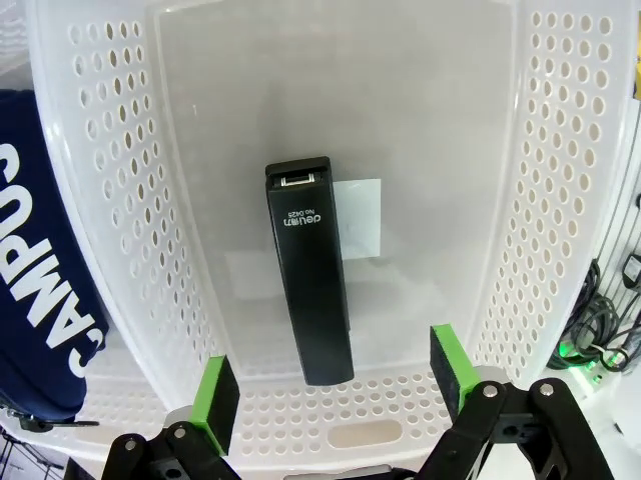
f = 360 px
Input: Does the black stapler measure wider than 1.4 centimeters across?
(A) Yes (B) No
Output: (A)
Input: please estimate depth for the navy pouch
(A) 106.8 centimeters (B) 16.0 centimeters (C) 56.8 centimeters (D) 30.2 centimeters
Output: (B)
